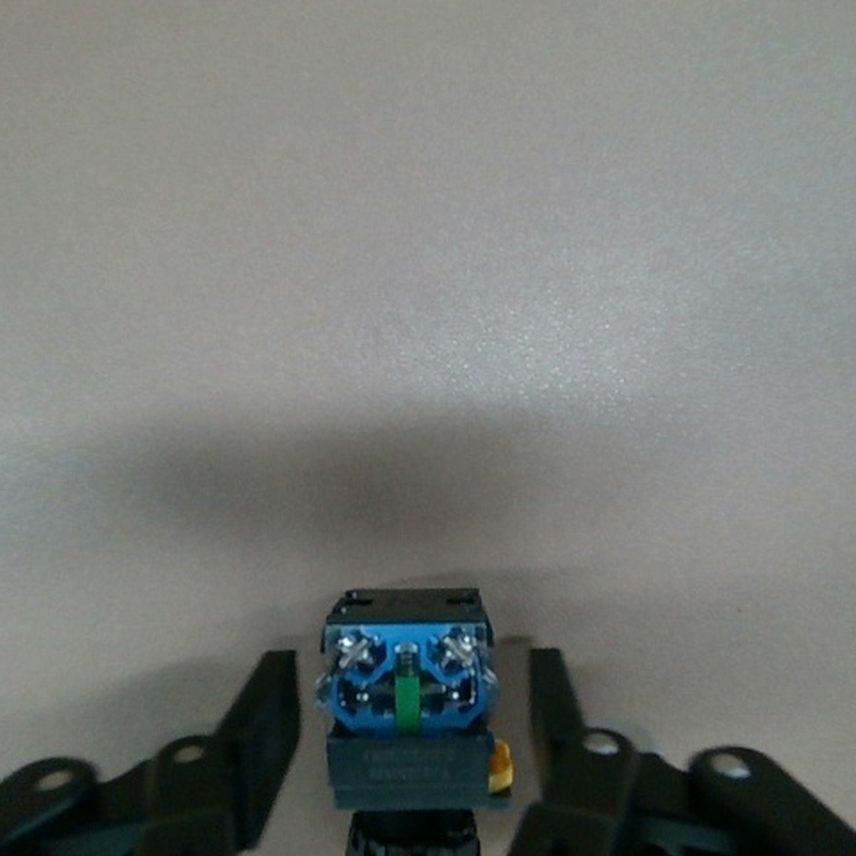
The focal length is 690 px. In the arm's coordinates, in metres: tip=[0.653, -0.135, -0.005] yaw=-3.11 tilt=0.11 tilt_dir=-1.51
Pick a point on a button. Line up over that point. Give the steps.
Button: pixel (403, 705)
Going straight down, the gripper lands at: (411, 682)
Gap right in the picture ≈ 0.000 m
Gap up in the picture ≈ 0.007 m, ignoring height (the point only appears below the landing spot because of the viewpoint)
Picture right, in the arm's axes = (cos(yaw), sin(yaw)) = (cos(-3.11), sin(-3.11)) = (-1.000, -0.032)
Picture up, in the arm's axes = (-sin(yaw), cos(yaw)) = (0.032, -1.000)
Move = gap right × picture right + gap up × picture up = 0.000 × (-1.000, -0.032) + 0.007 × (0.032, -1.000) = (0.000, -0.007) m
Goal = tip + move = (0.653, -0.135) + (0.000, -0.007) = (0.653, -0.142) m
Distance to move = √(0.000² + (-0.007)²) = 0.007 m
Lined up already (within 0.02 m)? 0.007 < 0.02, so yes
